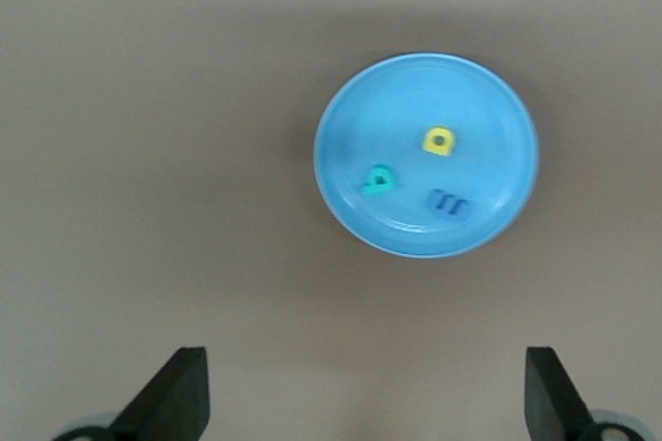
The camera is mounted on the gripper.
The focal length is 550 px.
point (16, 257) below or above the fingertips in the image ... Above.
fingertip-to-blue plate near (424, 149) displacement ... 1 inch right, then 1 inch up, then 14 inches forward.
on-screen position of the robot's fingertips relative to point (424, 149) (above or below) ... Below.
